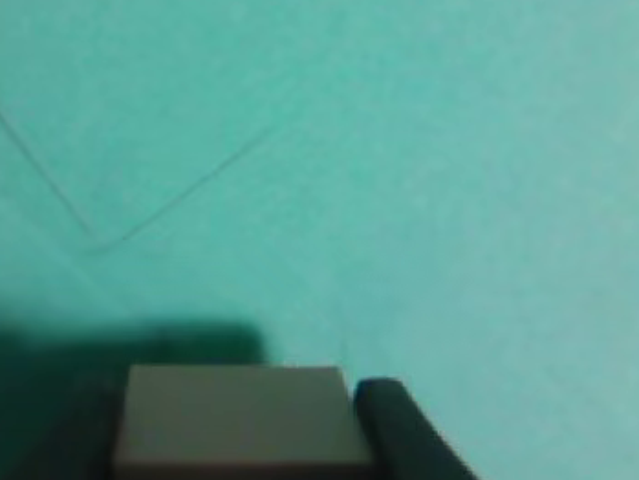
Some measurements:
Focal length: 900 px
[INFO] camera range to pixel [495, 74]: 140 mm
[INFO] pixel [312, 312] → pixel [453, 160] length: 33 mm
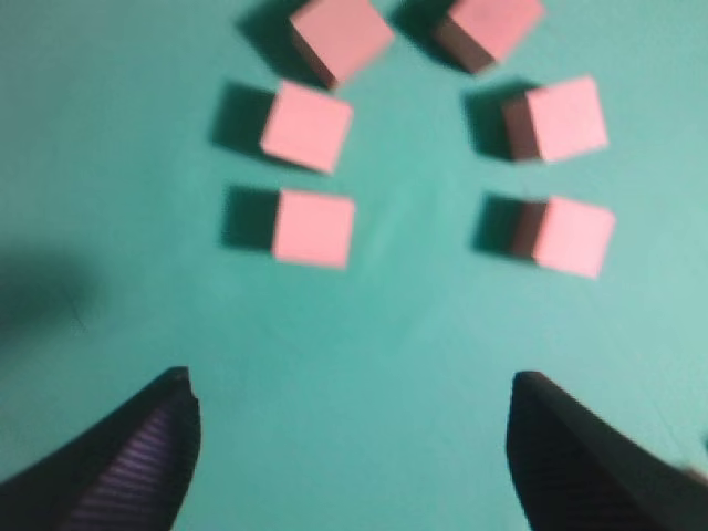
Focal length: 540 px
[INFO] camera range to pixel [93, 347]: 248 mm
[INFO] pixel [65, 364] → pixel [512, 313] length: 212 mm
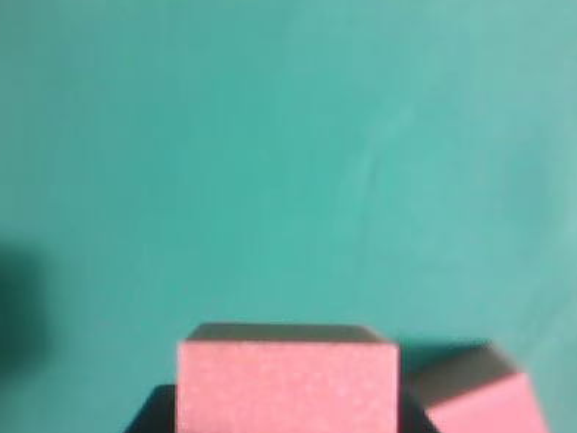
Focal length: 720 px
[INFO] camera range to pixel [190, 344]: 98 mm
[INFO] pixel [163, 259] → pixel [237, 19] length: 70 mm
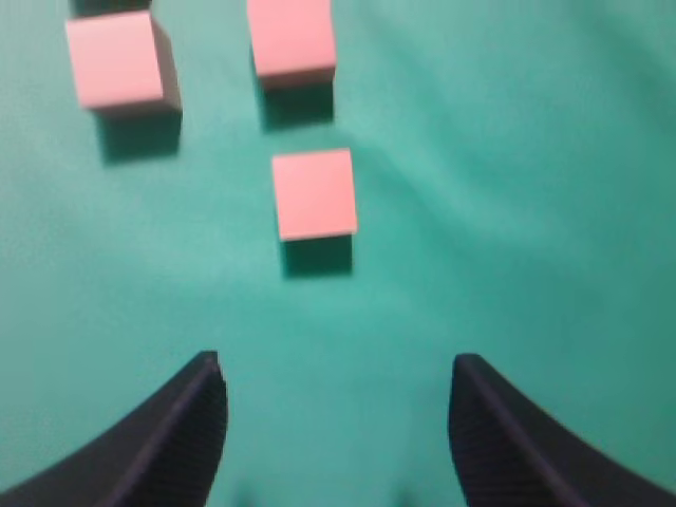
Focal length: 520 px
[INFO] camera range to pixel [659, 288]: 236 mm
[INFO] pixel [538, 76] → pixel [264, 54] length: 120 mm
